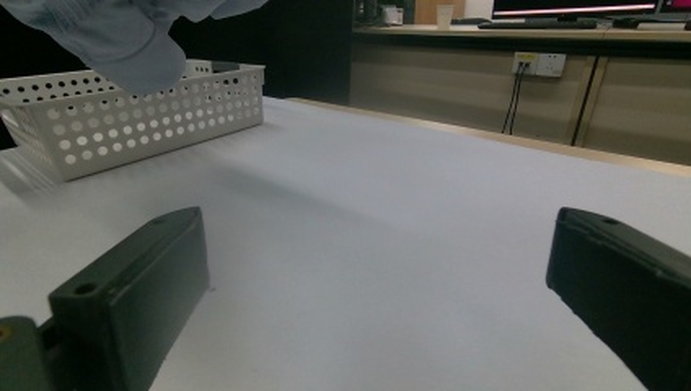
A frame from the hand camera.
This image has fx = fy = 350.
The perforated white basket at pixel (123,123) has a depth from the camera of 385 mm.
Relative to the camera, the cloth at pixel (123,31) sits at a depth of 267 mm.
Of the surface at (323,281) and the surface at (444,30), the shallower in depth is the surface at (323,281).
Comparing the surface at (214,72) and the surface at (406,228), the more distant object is the surface at (214,72).
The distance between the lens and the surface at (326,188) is 339 mm.
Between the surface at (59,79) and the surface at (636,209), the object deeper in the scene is the surface at (59,79).
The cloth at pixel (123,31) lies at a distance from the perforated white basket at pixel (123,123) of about 146 mm.
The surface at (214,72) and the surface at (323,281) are 488 mm apart.
